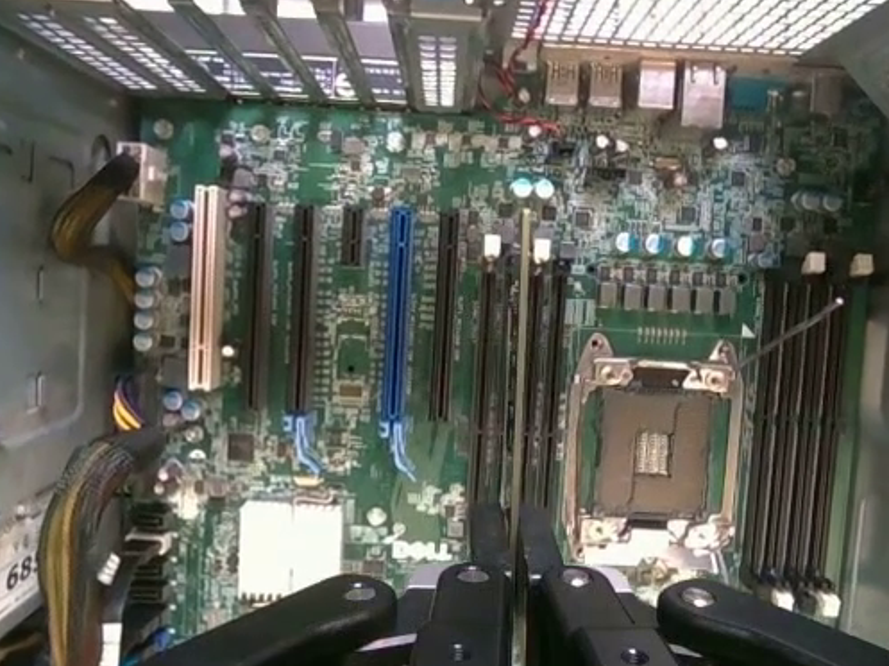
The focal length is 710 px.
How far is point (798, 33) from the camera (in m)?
0.24
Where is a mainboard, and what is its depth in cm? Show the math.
Location: (406, 319)
Edges: (137, 371), (852, 341)
Size in pixels = sqrt((852 - 137)^2 + (371 - 341)^2) = 716 px
Physical size: about 30.8 cm
Distance = focal length * physical size / size in pixels = 710 * 30.8 / 716 = 30.5 cm
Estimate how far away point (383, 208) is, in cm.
30.3
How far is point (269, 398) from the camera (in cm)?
30.7
